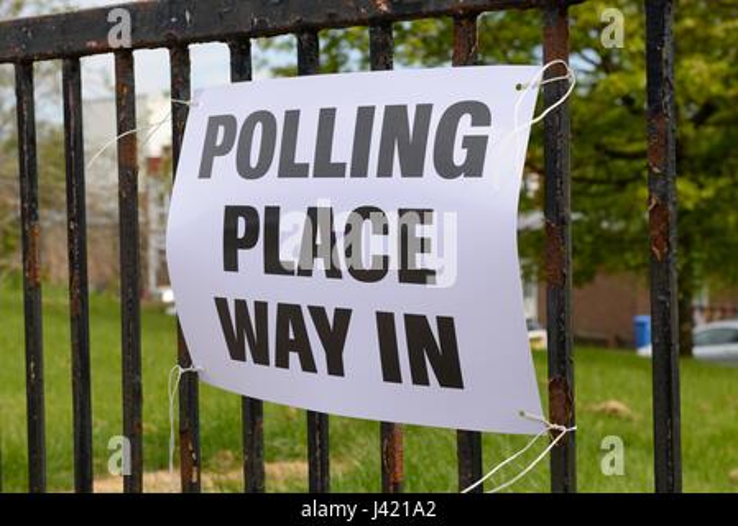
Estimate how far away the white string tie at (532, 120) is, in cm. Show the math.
Edges: (497, 141), (575, 77)
Actual size ≈ 15.2 cm
Apparent size = √((575 − 497)² + (141 − 77)²) = 101 px
Focal length ≈ 1190 px
Depth = focal length × actual size ÷ apparent size = 1190 × 15.2 ÷ 101 = 179.1 cm
